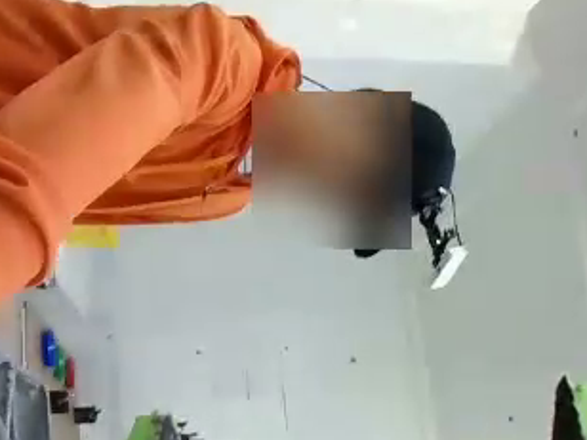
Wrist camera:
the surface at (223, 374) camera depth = 13 feet
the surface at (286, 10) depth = 11 feet
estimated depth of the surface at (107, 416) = 12 feet
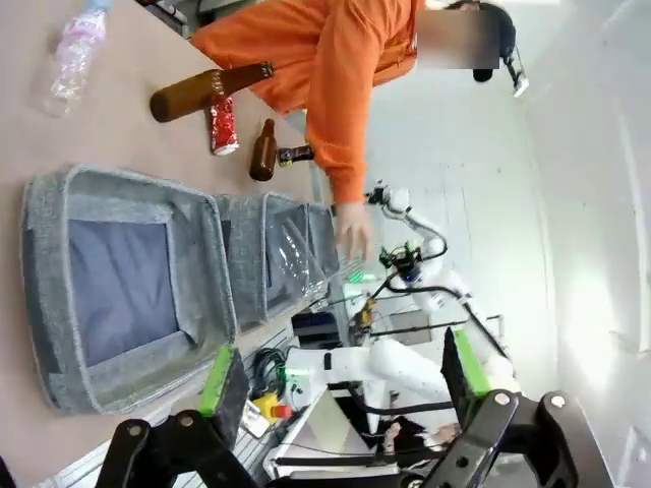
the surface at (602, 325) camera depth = 8 feet
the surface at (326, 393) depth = 5 feet
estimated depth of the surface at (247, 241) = 2 feet
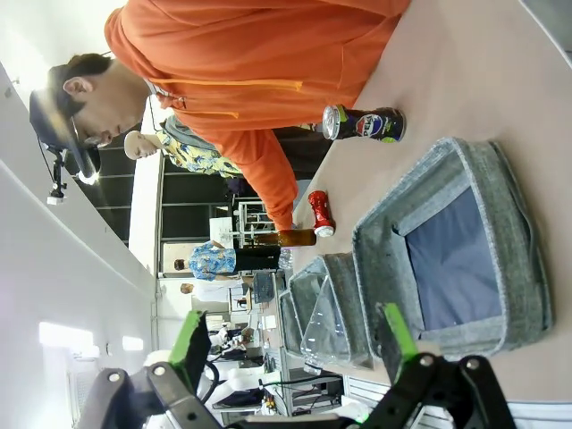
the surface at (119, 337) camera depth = 12 feet
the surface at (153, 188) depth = 18 feet
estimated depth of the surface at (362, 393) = 3 feet
